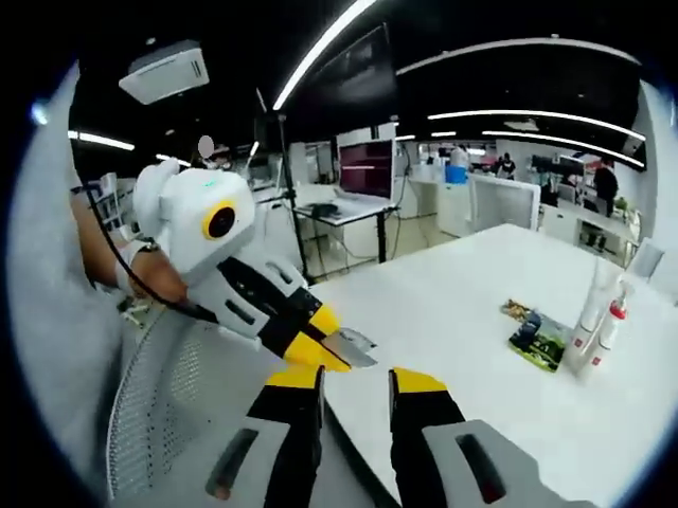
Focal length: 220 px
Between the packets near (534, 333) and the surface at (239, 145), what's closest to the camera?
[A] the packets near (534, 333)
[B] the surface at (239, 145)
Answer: A
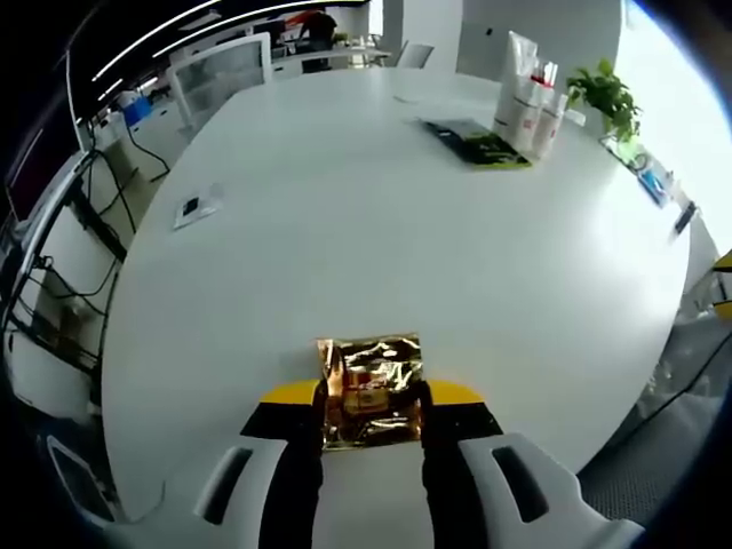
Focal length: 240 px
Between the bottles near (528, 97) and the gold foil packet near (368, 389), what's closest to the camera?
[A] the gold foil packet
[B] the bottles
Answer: A
